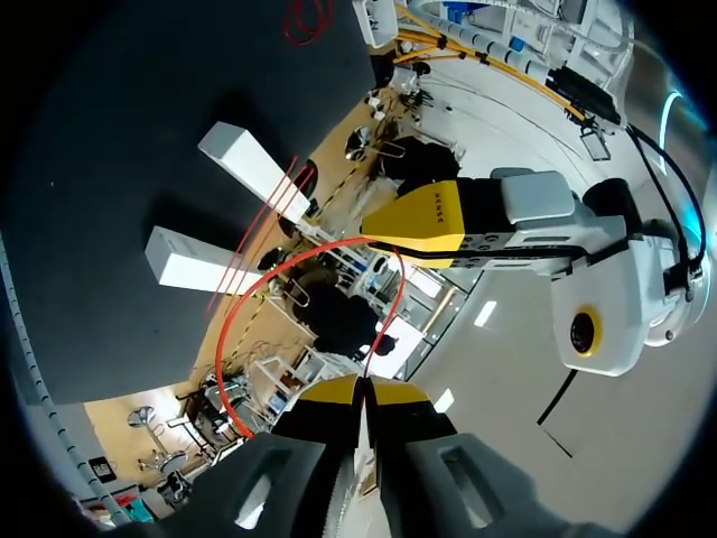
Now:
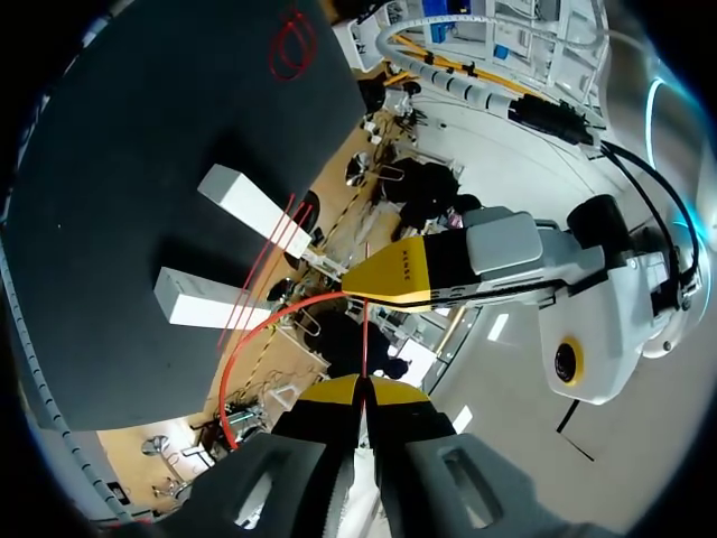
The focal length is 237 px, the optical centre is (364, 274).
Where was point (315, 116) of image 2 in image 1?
[324, 82]
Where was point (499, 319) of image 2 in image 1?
[486, 306]
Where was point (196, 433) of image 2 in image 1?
[181, 403]
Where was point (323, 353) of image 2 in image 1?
[310, 325]
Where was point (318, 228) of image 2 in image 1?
[314, 198]
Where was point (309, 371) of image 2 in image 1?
[295, 343]
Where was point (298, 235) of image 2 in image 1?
[297, 200]
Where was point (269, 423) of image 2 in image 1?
[254, 395]
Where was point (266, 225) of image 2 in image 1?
[265, 187]
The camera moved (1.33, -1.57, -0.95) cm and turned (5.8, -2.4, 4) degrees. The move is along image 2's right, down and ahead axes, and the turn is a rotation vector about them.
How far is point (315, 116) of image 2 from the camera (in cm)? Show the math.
Same point in image 1: (324, 82)
Lens distortion: too large to triangulate
Estimated depth: about 48.3 cm
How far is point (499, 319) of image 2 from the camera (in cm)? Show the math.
Same point in image 1: (486, 306)
Lens distortion: too large to triangulate
Estimated depth: about 440.9 cm
